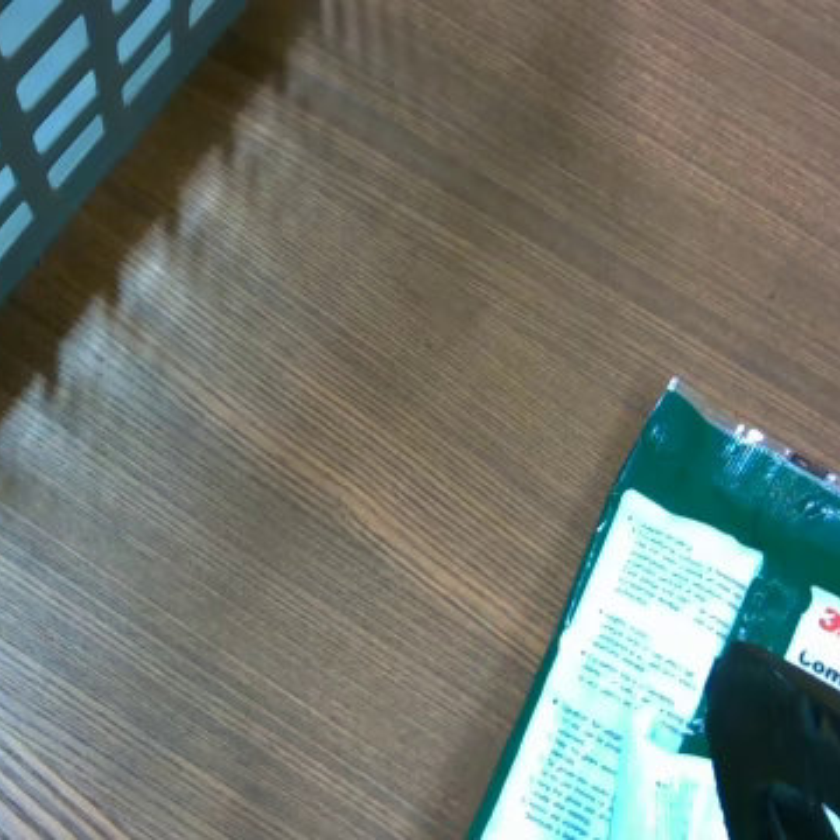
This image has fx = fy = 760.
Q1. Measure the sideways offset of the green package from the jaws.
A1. 0.15 m to the right

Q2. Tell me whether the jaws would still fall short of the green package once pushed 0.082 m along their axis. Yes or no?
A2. Yes

